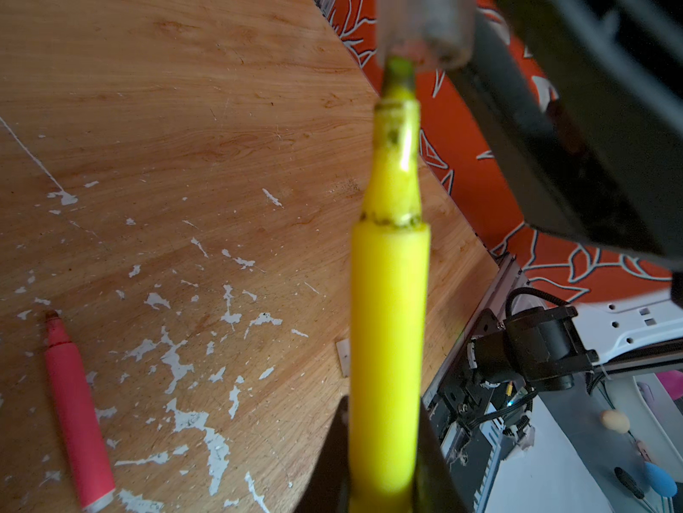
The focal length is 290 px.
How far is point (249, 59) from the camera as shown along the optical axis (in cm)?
45.2

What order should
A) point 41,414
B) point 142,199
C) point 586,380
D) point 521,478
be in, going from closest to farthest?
1. point 41,414
2. point 142,199
3. point 521,478
4. point 586,380

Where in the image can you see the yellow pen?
(387,332)

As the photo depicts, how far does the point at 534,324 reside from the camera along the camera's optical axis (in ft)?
1.035

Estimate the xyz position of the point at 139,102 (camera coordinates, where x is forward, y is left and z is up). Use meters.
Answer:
(0.331, 0.214, 0.155)

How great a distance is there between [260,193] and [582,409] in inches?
26.28

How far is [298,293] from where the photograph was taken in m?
0.326

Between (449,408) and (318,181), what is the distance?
0.333 m

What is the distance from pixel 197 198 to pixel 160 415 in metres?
0.187

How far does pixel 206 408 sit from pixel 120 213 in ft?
0.575

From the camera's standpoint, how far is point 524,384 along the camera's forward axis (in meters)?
0.435

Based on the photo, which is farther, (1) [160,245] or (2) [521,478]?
(2) [521,478]

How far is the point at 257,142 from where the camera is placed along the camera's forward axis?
0.389 meters

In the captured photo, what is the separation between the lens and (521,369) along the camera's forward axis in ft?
1.130

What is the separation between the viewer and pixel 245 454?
9.63 inches

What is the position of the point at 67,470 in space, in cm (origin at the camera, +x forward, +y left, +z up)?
(20.4, 16.8, -12.3)

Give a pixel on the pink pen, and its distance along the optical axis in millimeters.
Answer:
(75, 400), 209 millimeters

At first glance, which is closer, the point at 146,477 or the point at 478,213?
the point at 146,477

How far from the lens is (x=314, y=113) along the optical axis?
476 mm
